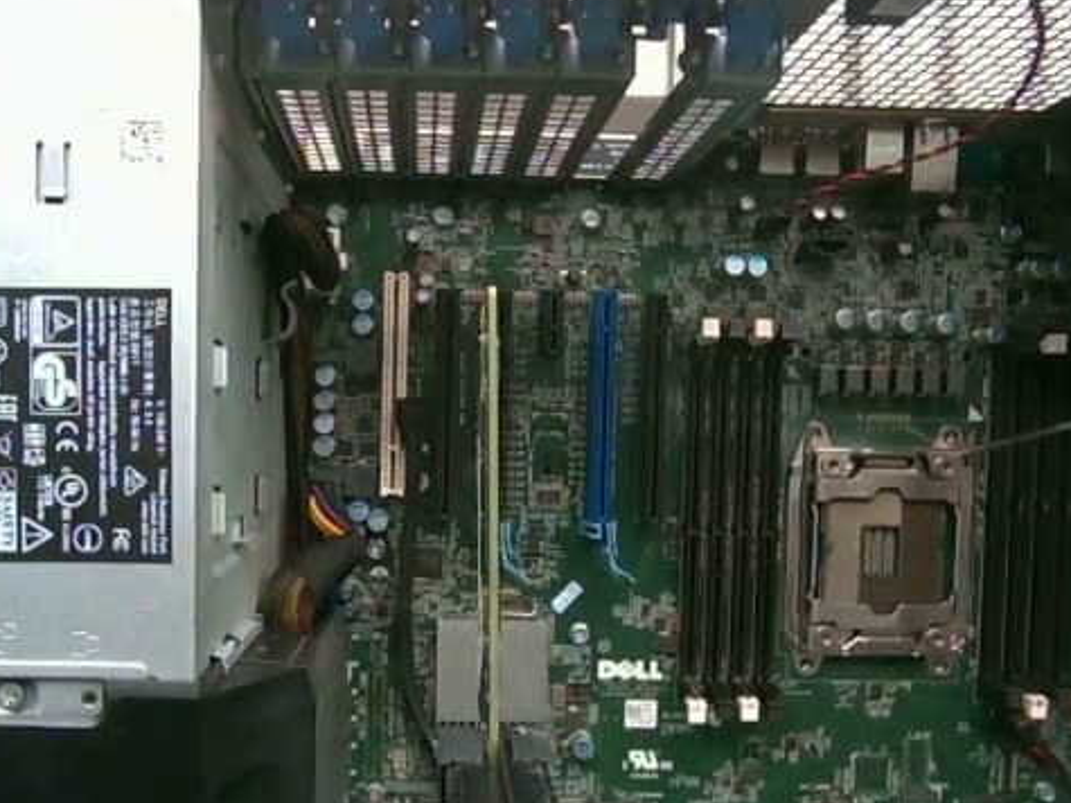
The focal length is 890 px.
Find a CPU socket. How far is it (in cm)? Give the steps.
Position in the image: (880, 519)
Edges: (879, 449), (879, 655)
Size in pixels = 655 - 449 = 206 px
Real size ≈ 8.3 cm
Distance = focal length · real size / size in pixels = 890 · 8.3 / 206 = 35.9 cm
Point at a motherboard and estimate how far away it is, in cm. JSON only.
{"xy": [790, 551], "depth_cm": 35.7}
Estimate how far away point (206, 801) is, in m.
0.212
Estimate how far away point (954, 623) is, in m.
0.358
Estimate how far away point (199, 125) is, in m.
0.206
